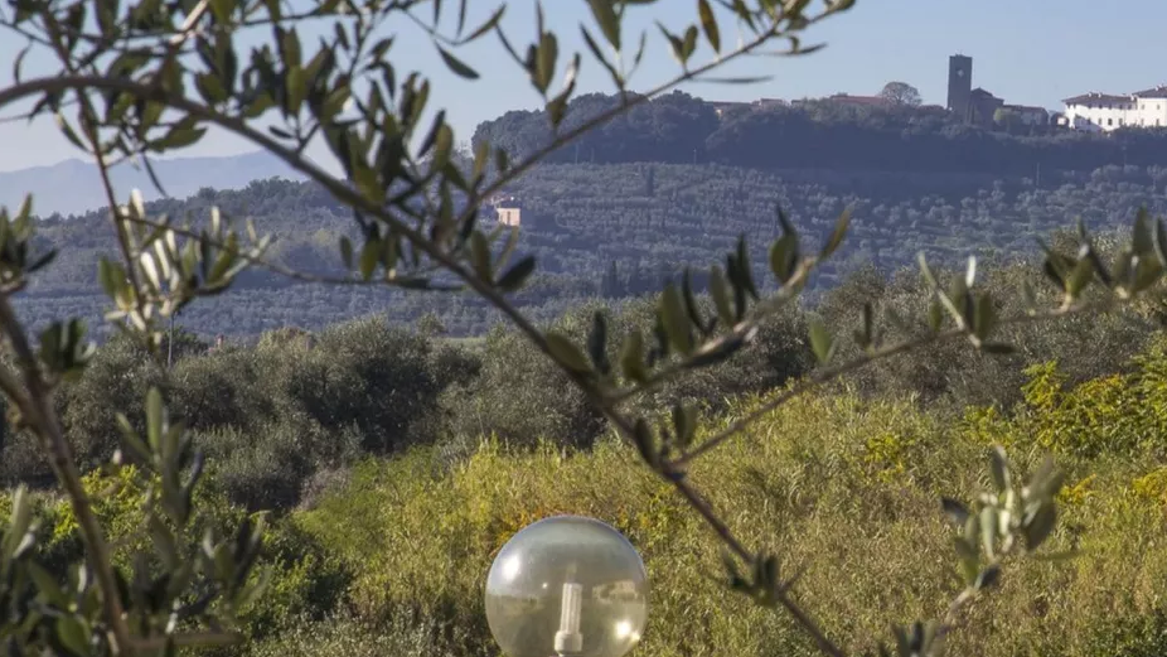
Query: How far back from the lens is the round glass lamp globe?
A. 9.3 metres B. 6.1 metres C. 4.1 metres D. 14.0 metres
Result: C
Query: How far back from the lens is the surface at (x=460, y=566)?
A. 5.8 metres B. 2.2 metres C. 3.5 metres D. 1.3 metres
Result: A
Query: How far back from the lens is the surface at (x=900, y=593)?
A. 9.2 metres B. 15.3 metres C. 3.3 metres D. 5.5 metres
Result: D
Query: How far back from the lens is the surface at (x=552, y=563)?
A. 4.1 metres B. 2.0 metres C. 1.0 metres D. 8.4 metres
Result: A
Query: How far back from the lens is the surface at (x=344, y=116)?
A. 3.9 metres B. 0.5 metres C. 1.0 metres D. 2.0 metres
Result: A
Query: Report the point-to-point distance between the surface at (x=344, y=116) and the round glass lamp globe located at (x=567, y=597).
A. 1.8 metres B. 0.8 metres C. 1.2 metres D. 0.6 metres
Result: B
